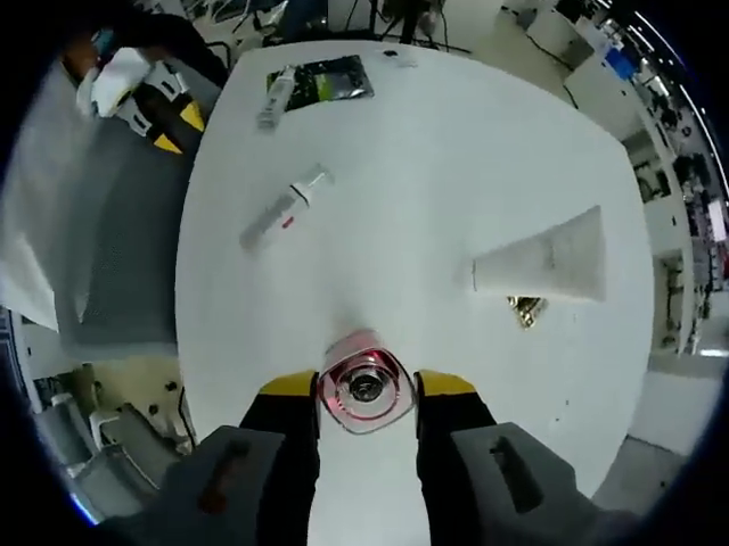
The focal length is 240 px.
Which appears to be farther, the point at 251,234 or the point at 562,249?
the point at 251,234

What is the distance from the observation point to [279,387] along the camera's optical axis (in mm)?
86

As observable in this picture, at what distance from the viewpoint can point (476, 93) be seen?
1.011 ft

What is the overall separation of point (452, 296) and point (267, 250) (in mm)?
222

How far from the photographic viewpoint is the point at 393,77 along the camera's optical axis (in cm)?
29.7

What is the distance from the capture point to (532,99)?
0.325 metres

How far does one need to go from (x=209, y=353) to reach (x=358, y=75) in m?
0.452

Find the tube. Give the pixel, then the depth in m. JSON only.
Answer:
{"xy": [546, 263], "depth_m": 0.134}

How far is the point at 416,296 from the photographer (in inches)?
10.51

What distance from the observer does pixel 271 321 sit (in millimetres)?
253

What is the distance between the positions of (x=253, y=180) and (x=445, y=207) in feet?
0.799

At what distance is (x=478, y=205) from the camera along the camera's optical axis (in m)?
0.284

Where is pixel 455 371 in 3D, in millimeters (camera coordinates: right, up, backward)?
(108, -126, -262)

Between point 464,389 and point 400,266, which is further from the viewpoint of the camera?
point 400,266

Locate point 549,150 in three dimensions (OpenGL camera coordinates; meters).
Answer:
(0.340, 0.220, -0.311)

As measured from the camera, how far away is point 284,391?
83mm

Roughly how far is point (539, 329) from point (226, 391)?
43.4 cm

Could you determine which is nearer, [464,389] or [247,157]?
[464,389]
